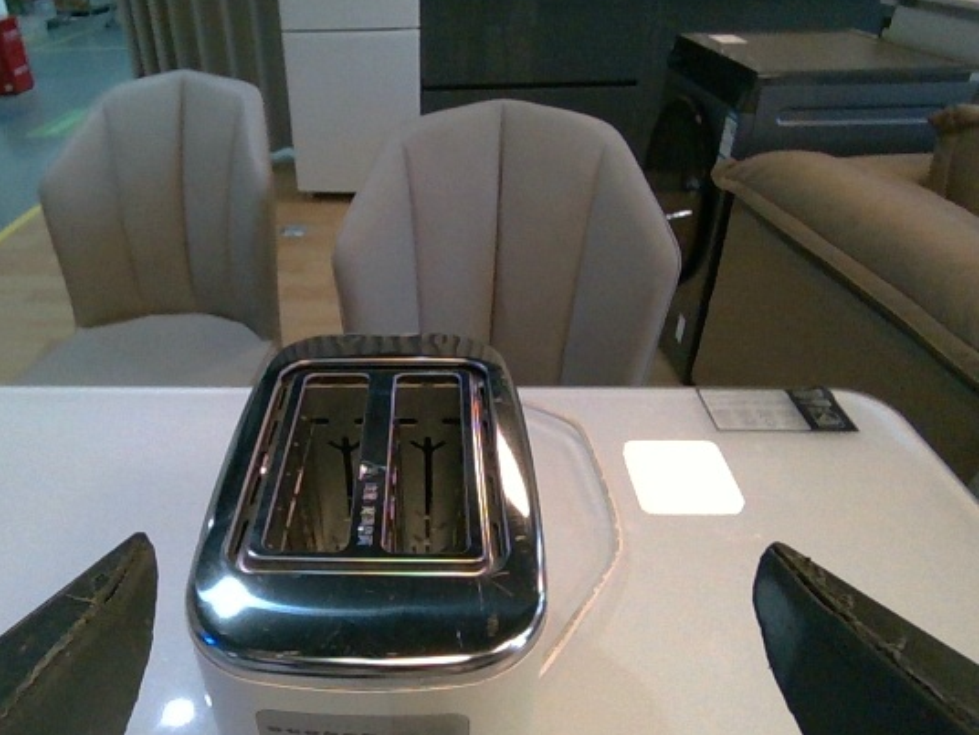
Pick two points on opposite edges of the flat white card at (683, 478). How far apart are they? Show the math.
True size ≈ 9.2 cm
Edges: (631, 478), (733, 478)
Apparent size = 733 - 631 = 102 px
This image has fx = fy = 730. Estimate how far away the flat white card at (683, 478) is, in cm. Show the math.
Distance from the camera = focal length × true size / apparent size = 730 × 9.2 / 102 = 65.8 cm
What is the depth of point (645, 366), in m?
1.102
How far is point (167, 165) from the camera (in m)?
1.389
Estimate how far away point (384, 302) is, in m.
1.108
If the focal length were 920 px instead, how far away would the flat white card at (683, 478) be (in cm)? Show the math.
Distance from the camera = focal length × true size / apparent size = 920 × 9.2 / 102 = 83.0 cm
